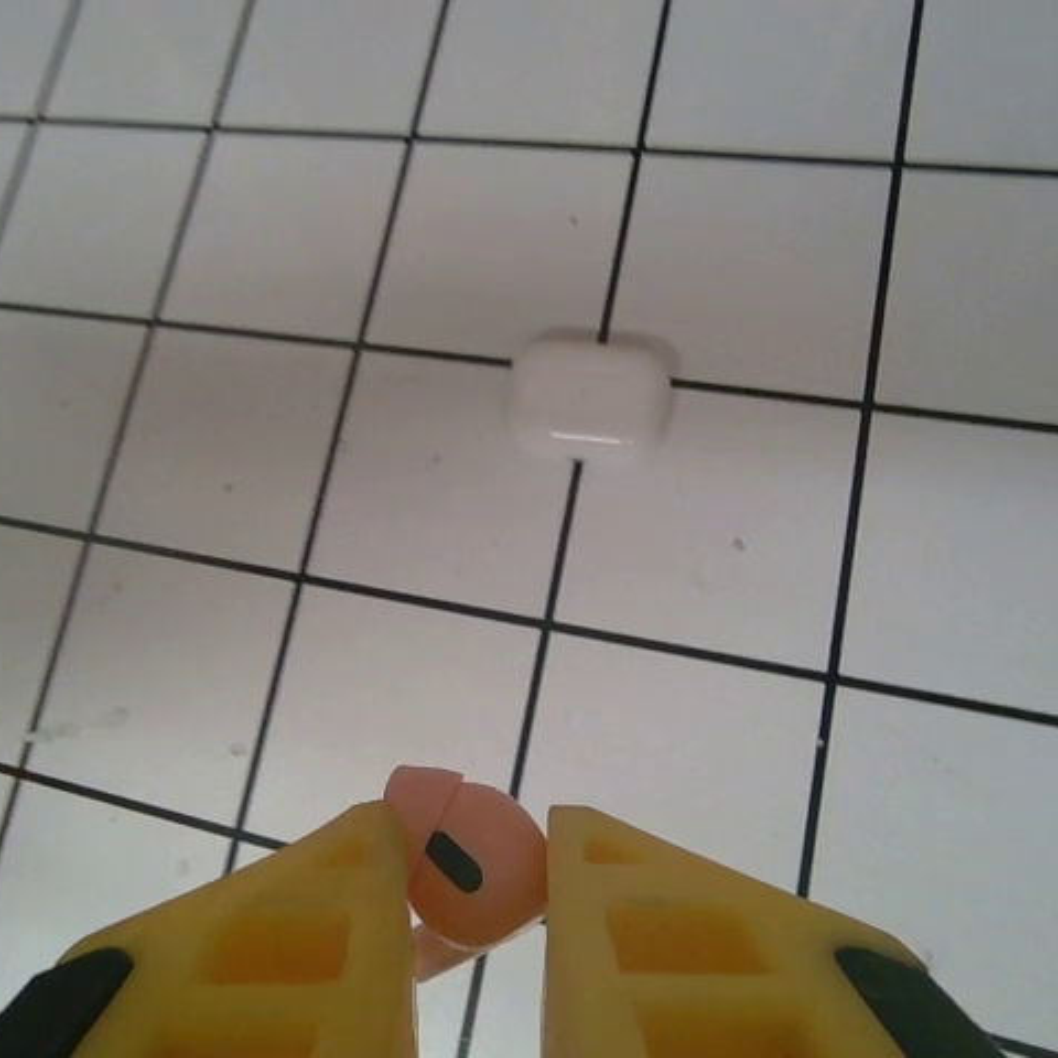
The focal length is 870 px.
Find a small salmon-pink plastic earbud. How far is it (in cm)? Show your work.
Position in the image: (477, 854)
Edges: (456, 771), (489, 949)
Apparent size = √((489 − 456)² + (949 − 771)²) = 181 px
Real size ≈ 1.7 cm
Distance = focal length × real size ÷ apparent size = 870 × 1.7 ÷ 181 = 8.2 cm
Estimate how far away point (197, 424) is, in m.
0.372
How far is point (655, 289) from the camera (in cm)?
34.2
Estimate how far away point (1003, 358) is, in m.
0.309
